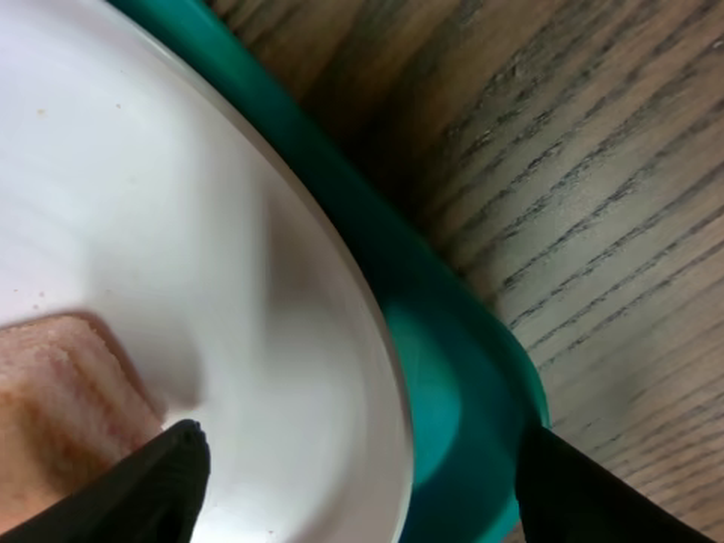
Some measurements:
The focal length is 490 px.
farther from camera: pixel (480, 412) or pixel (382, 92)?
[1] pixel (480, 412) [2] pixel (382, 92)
[1]
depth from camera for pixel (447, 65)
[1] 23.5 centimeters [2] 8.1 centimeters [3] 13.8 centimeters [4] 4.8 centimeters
[2]
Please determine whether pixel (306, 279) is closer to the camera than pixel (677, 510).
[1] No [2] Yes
[2]
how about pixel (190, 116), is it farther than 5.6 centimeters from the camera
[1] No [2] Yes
[2]
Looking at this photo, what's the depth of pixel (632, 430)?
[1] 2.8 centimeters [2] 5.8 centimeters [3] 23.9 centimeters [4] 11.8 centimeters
[4]
